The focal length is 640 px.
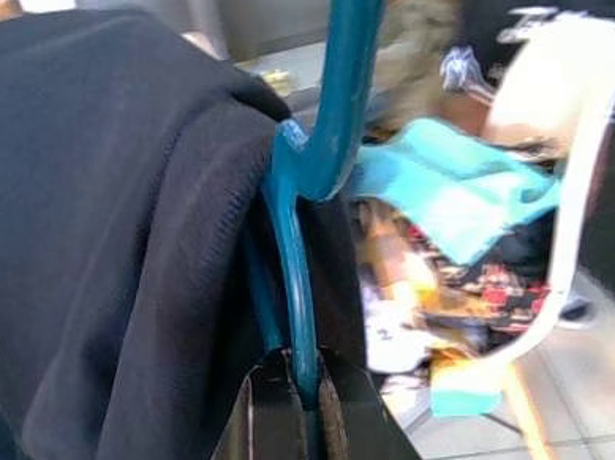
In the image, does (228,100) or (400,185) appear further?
(400,185)

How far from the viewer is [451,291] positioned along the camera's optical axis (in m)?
0.854

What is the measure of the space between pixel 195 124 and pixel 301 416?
0.074 m

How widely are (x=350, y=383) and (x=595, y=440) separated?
1.252 meters

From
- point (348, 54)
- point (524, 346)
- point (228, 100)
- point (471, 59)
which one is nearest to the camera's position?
point (348, 54)

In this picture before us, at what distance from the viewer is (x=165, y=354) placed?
4.28 inches

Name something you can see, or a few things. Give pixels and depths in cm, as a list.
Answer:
- blue stem [298, 312]: 9.5 cm

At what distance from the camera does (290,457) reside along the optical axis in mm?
73

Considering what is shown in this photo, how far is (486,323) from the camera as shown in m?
0.840

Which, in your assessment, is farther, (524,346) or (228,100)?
(524,346)

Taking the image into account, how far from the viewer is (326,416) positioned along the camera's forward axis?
0.275 feet

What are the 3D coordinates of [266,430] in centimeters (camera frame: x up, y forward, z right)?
(-2.5, 7.7, -0.5)

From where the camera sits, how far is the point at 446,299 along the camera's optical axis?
848 mm

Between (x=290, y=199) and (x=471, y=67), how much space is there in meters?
1.222

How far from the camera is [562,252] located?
2.705ft

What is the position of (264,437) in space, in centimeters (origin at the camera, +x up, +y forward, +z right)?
(-2.5, 7.6, -0.5)

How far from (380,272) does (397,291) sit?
0.035 m

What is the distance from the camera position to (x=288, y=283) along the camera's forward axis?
0.311ft
